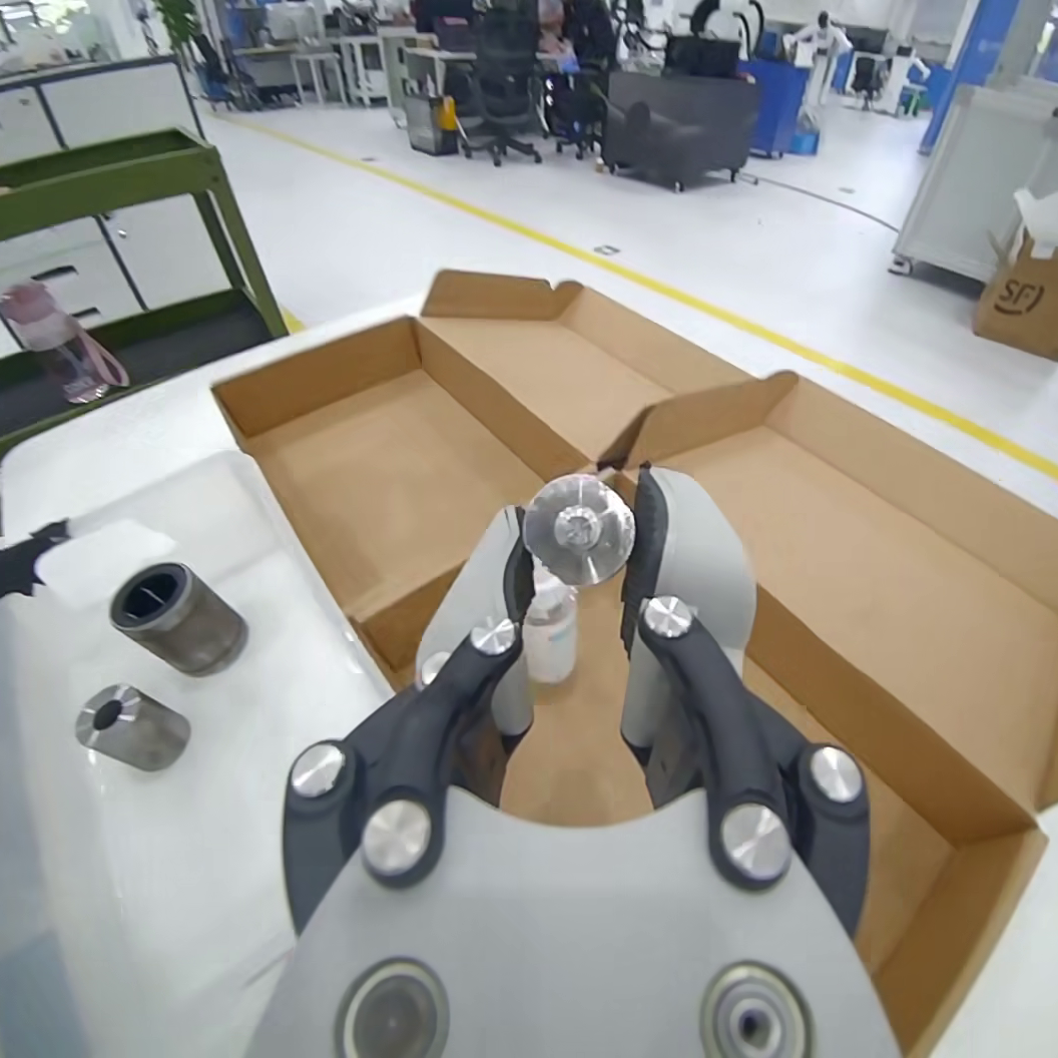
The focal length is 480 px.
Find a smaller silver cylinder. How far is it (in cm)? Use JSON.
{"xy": [133, 726], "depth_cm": 25.9}
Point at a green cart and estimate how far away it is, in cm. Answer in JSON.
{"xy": [107, 190], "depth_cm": 58.9}
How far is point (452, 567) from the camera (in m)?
0.31
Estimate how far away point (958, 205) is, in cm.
186.2
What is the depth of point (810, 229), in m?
2.62
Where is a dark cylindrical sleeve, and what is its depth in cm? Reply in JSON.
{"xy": [179, 618], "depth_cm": 28.6}
